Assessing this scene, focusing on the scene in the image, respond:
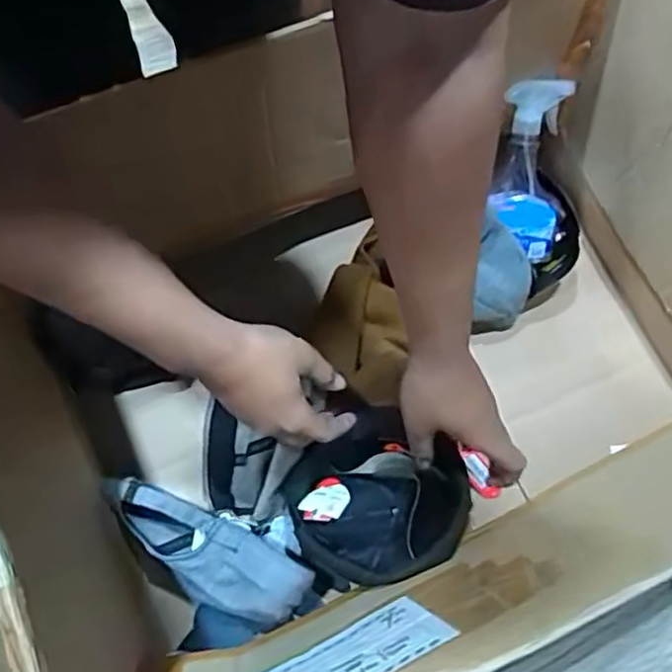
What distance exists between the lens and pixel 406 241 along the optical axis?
472mm

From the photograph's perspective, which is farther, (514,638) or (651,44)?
(651,44)

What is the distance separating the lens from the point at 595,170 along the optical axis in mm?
794

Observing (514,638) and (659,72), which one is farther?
(659,72)

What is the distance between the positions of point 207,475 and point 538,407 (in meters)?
0.409

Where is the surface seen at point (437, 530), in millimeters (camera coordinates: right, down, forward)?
(101, 192, 645)

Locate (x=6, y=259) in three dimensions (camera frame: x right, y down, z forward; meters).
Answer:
(-0.199, -0.047, 0.387)

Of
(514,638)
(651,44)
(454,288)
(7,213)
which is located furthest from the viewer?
(651,44)

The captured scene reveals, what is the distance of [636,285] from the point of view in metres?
0.817

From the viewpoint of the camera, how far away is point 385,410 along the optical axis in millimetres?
756

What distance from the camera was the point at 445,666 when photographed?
43.2cm

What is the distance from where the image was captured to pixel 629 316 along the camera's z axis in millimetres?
853

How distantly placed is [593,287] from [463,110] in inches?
20.99

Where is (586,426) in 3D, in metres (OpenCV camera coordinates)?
(0.305, 0.109, 0.791)

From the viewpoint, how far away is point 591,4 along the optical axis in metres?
0.704

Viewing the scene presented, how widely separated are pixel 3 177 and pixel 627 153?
2.094ft

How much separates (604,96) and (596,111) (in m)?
0.023

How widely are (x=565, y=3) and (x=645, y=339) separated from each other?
16.66 inches

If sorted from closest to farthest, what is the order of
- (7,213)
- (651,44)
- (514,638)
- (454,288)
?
(7,213)
(514,638)
(454,288)
(651,44)

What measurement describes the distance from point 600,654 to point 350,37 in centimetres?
44.8

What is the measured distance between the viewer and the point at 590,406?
0.801m

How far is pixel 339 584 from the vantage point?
73.0cm

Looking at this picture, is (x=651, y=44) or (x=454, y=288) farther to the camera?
(x=651, y=44)
